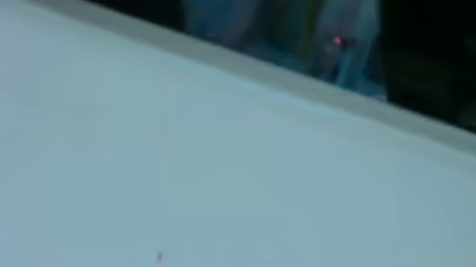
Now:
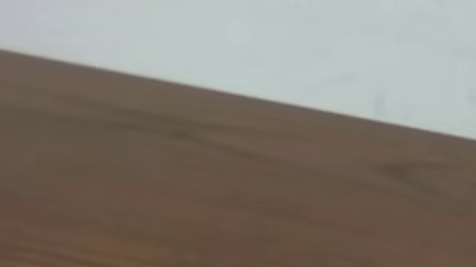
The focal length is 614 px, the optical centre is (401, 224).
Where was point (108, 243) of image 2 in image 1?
out of view
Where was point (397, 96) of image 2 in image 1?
out of view
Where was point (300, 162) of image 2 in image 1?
out of view
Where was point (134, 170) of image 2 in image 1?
out of view
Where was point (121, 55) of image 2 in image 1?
out of view
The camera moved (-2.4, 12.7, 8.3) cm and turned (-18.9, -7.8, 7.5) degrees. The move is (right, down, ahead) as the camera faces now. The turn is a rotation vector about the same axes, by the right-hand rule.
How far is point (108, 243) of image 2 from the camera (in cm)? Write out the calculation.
In image 1: out of view, so can't triangulate
Estimated depth ≈ 38.9 cm
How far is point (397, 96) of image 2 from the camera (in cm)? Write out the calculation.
In image 1: out of view, so can't triangulate
Estimated depth ≈ 61.0 cm
